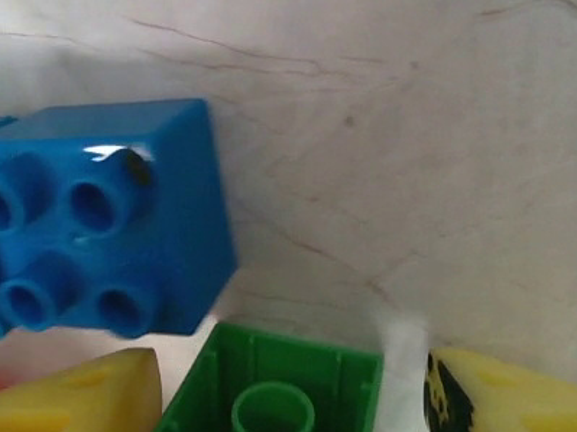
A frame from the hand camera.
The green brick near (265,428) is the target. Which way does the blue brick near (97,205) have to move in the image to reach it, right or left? right
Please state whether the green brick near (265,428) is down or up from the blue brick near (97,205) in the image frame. down
